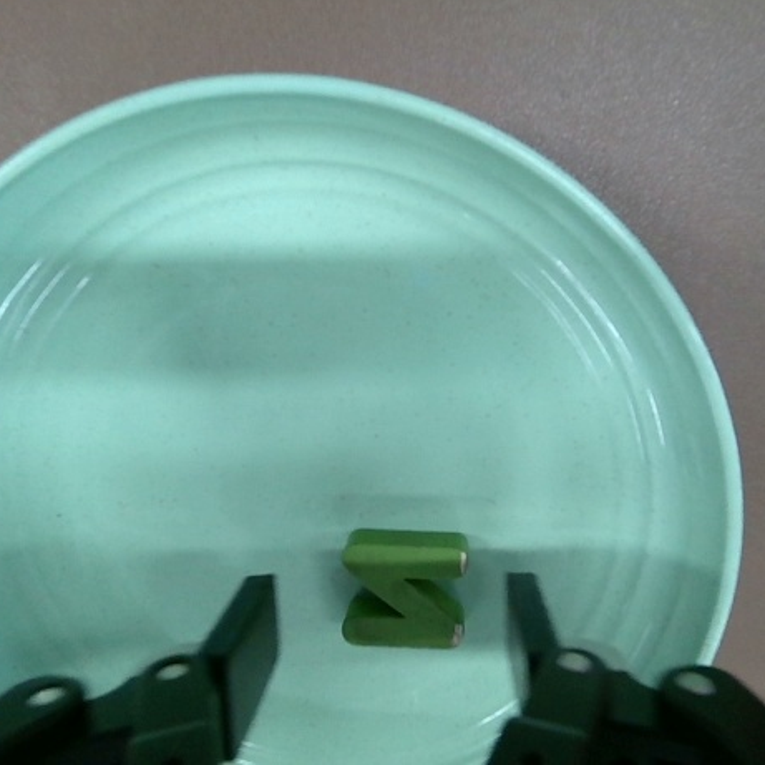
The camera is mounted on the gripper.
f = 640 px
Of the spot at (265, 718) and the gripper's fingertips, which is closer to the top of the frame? the gripper's fingertips
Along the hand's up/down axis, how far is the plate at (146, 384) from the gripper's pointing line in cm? up 5.6
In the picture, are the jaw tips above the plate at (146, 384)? no
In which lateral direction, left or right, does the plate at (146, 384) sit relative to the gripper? left
